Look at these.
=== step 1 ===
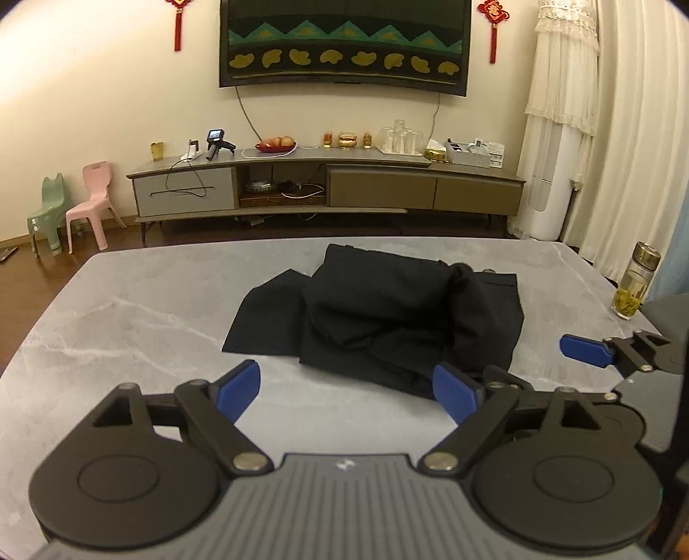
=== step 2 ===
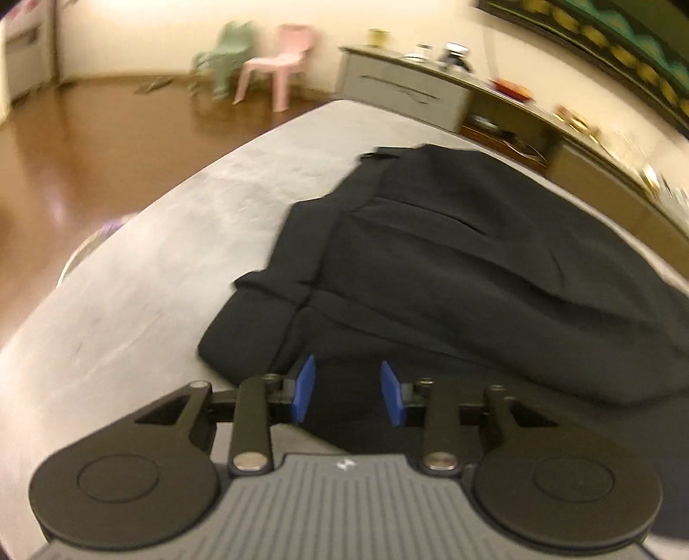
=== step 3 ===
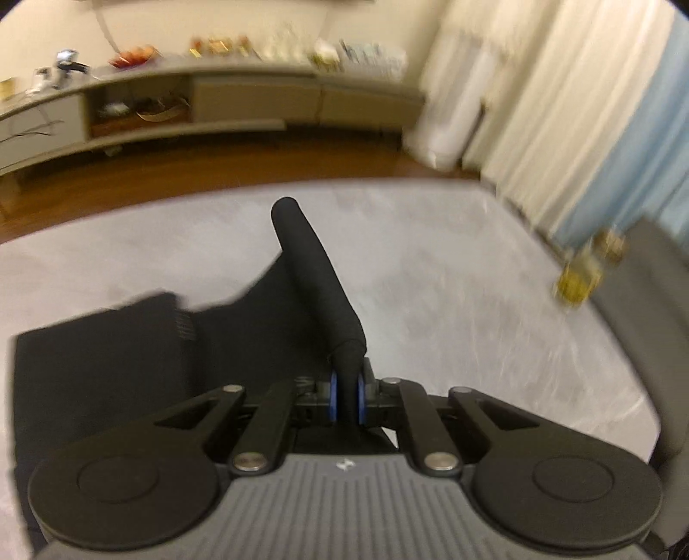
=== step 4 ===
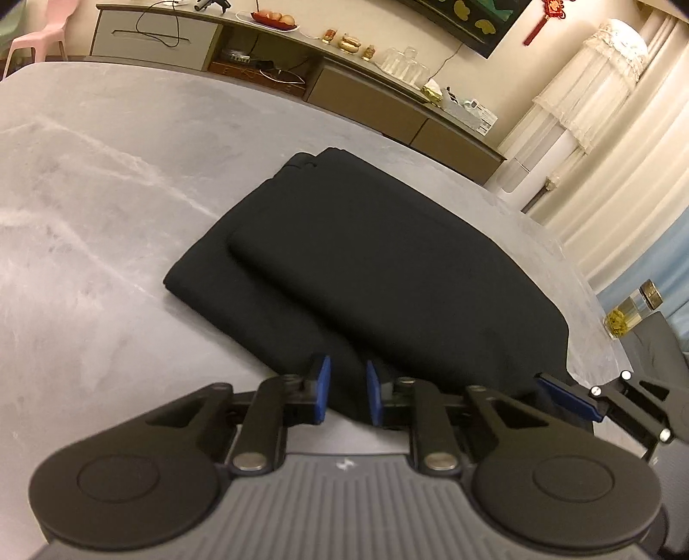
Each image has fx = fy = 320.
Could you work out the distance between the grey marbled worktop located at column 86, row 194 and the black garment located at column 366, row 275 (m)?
roughly 0.20 m

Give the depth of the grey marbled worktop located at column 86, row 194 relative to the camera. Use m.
roughly 0.15 m

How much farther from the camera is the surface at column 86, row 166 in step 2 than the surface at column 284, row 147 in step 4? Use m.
0.86 m

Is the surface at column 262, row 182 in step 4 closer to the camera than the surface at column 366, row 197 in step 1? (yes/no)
yes

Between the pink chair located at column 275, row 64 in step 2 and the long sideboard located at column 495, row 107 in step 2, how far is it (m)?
roughly 1.24 m

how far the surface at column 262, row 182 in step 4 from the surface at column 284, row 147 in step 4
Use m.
roughly 0.08 m

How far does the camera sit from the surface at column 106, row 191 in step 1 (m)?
roughly 1.63 m

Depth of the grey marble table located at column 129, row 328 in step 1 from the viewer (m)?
roughly 0.41 m

